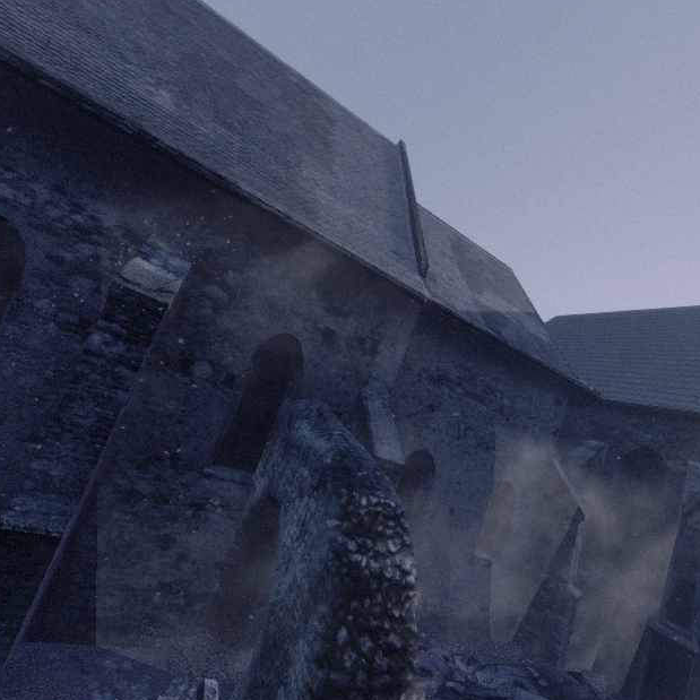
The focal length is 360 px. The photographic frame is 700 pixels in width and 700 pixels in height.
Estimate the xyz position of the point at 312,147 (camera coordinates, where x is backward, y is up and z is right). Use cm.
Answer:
(-858, 479, -88)

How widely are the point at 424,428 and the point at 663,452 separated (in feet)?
24.0

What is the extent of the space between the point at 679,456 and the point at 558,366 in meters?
3.90

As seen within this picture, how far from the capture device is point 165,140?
5.36m

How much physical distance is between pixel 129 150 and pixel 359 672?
22.8 feet

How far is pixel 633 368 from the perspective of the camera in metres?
12.2

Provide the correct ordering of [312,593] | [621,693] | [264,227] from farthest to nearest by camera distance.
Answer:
[621,693] > [264,227] > [312,593]

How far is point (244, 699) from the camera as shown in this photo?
3190 mm

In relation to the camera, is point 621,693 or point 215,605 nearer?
point 215,605

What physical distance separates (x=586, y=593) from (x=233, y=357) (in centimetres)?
1127

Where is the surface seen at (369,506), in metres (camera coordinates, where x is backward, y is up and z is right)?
(-3.49, -1.51, 0.19)

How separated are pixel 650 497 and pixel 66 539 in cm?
1343

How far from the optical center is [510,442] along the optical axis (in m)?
9.48

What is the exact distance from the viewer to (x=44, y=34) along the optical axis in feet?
17.8

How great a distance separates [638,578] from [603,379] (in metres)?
5.91

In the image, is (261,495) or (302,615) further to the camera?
(261,495)

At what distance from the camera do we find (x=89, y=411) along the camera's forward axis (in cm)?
439

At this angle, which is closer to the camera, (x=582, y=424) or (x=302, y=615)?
(x=302, y=615)

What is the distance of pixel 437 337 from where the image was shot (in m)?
8.42

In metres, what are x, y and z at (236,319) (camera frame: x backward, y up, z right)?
(-6.18, 0.52, -1.93)

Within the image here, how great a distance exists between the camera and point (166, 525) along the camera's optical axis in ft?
18.8

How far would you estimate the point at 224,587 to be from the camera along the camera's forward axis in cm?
603

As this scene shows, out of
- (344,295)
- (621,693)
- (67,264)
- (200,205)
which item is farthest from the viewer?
(621,693)
